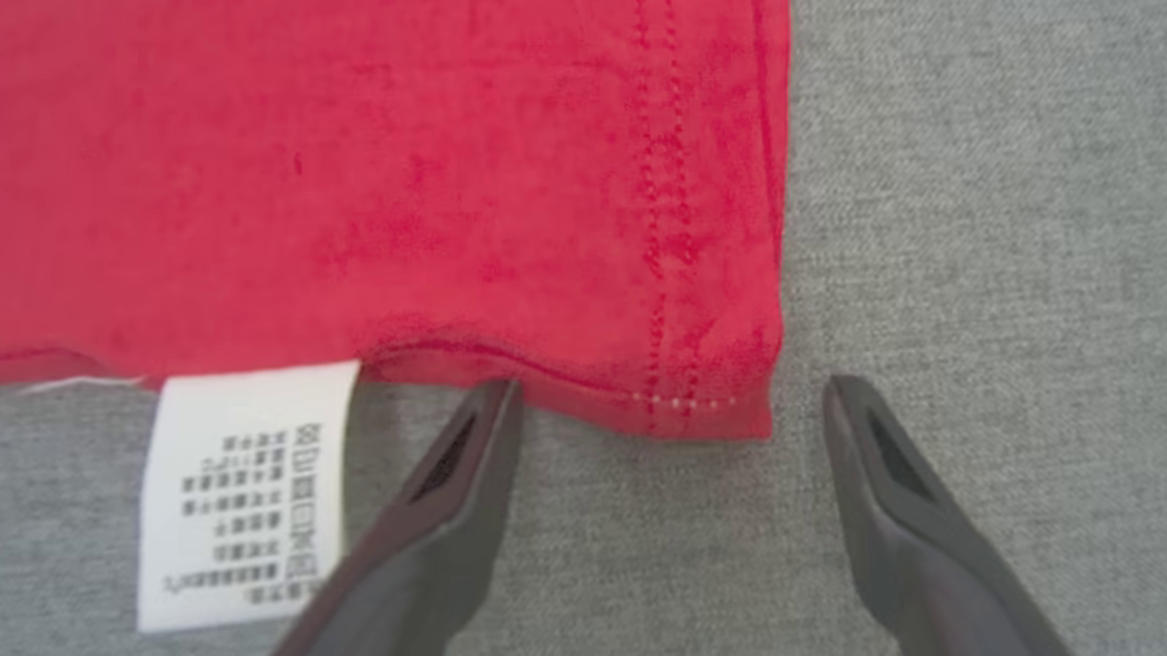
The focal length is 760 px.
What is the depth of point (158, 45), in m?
0.111
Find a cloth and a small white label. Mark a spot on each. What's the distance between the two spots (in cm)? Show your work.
Cloth: pixel (246, 67), depth ≈ 11.2 cm
Small white label: pixel (240, 485), depth ≈ 9.7 cm
Gap in the image plane ≈ 5.9 cm
Depth gap = 11.2 - 9.7 = 1.5 cm
Straight-line distance = √(gap in the image plane² + depth gap²) = √(5.9² + 1.5²) = 6.1 cm
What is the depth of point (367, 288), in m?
0.108
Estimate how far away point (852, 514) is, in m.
0.088
